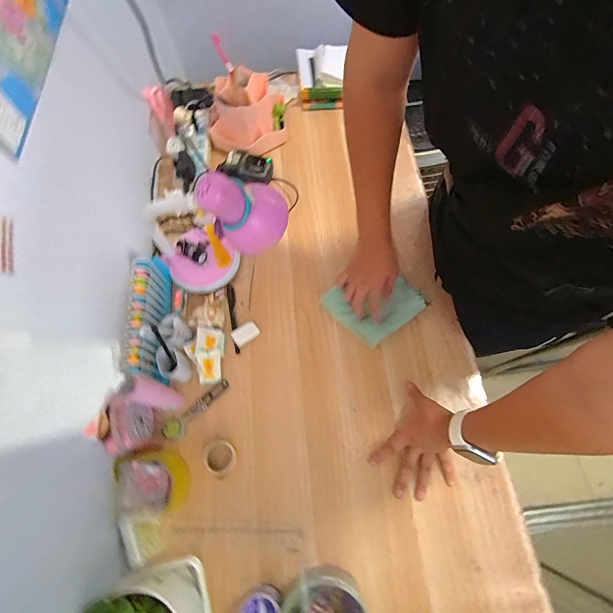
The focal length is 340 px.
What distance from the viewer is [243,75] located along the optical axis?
28.10 inches

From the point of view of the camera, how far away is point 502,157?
24.6 cm

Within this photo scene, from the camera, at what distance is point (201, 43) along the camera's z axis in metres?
0.97

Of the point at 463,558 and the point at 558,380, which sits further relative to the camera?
the point at 463,558

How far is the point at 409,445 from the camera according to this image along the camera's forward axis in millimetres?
532

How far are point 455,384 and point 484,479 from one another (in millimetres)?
147

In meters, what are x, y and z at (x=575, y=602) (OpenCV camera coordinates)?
(0.430, 0.474, 0.536)

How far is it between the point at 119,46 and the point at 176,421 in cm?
74.2

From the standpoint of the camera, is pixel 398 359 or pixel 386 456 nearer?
pixel 386 456

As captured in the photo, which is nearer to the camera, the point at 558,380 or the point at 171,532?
the point at 558,380

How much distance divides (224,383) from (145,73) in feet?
2.42

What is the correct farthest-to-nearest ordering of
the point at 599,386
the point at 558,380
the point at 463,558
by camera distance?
1. the point at 463,558
2. the point at 558,380
3. the point at 599,386

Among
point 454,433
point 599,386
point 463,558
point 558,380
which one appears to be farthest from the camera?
point 463,558

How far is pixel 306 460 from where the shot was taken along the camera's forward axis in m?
0.54

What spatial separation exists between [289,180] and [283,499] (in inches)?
25.37

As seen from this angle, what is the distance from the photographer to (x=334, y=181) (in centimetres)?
76.6

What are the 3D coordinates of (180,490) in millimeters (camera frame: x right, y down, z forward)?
(-199, 290, 529)

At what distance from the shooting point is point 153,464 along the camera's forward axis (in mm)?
516

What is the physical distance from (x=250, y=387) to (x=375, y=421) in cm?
22.2

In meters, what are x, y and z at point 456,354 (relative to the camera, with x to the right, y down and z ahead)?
(0.267, 0.087, 0.599)

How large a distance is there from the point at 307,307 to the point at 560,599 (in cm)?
64.0

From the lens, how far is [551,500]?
44.97 inches

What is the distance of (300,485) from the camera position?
53.0 centimetres
